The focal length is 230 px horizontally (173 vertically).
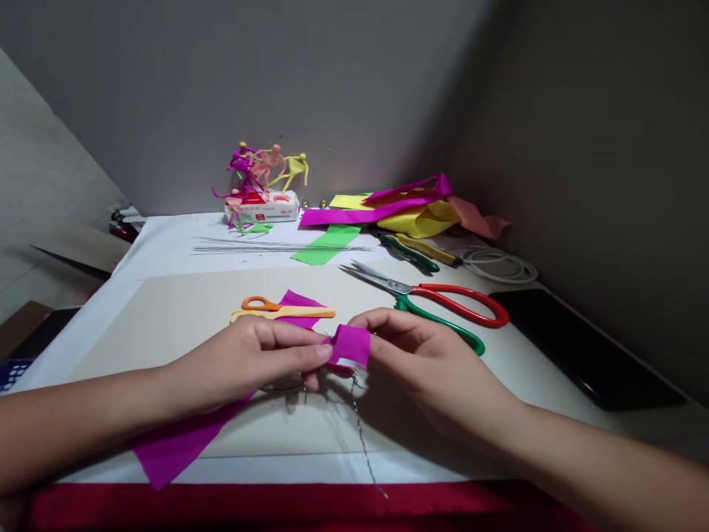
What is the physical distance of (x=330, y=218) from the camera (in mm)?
483

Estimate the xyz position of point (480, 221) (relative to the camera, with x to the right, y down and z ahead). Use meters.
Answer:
(0.204, -0.099, 0.444)

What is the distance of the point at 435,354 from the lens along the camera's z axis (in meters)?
0.173

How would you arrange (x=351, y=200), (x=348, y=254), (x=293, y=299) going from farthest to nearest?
(x=351, y=200), (x=348, y=254), (x=293, y=299)

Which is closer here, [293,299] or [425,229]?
[293,299]

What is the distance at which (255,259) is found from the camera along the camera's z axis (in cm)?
39.4

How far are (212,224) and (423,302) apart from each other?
50.2cm

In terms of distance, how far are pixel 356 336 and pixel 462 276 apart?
271mm

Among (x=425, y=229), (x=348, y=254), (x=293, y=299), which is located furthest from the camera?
(x=425, y=229)

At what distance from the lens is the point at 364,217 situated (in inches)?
18.89

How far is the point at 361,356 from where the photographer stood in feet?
0.543

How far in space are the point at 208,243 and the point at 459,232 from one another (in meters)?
0.513

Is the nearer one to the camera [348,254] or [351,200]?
[348,254]

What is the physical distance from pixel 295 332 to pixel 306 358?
28 millimetres

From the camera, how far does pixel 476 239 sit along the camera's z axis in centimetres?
49.3

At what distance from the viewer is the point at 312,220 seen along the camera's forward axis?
48.5 centimetres

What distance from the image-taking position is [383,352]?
0.541ft

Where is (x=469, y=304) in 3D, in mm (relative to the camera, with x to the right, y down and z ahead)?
(141, 65, 334)

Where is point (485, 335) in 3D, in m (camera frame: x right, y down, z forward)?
(0.143, 0.105, 0.301)

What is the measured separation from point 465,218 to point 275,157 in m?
0.372

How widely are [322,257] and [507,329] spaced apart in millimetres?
278

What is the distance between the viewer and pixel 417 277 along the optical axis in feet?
1.219

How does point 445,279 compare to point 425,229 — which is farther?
point 425,229
